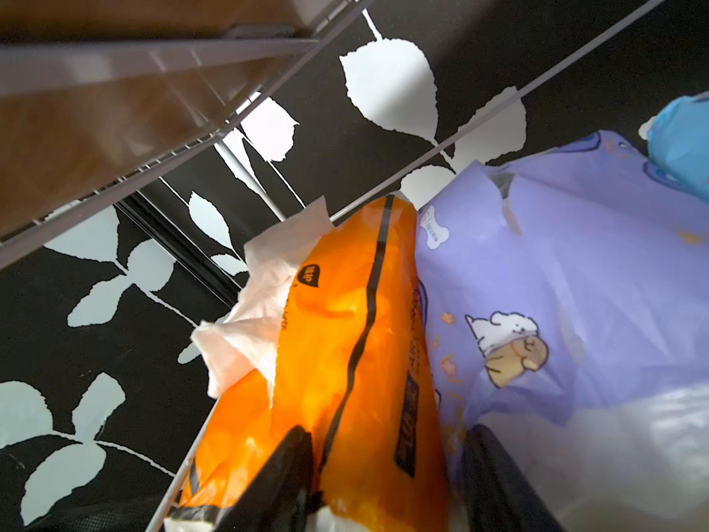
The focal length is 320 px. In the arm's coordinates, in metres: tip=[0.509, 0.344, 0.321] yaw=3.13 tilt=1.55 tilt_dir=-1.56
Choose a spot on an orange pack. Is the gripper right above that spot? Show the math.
Orange pack: at (346, 441)
Spot straight below the gripper: (386, 437)
Offset right in the picture ≈ 0.004 m
Offset up in the picture ≈ -0.015 m
Picture right, in the arm's axes = (cos(yaw), sin(yaw)) = (cos(3.13), sin(3.13)) = (-1.000, 0.012)
Picture up, in the arm's axes = (-sin(yaw), cos(yaw)) = (-0.012, -1.000)
Move = offset right × picture right + offset up × picture up = 0.004 × (-1.000, 0.012) + (-0.015) × (-0.012, -1.000) = (-0.004, 0.015) m
New position = tip + move = (0.509, 0.344) + (-0.004, 0.015) = (0.505, 0.359) m
Length of the move = √((-0.004)² + 0.015²) = 0.016 m
Lined up (within 0.02 m)? 0.016 < 0.02, so yes
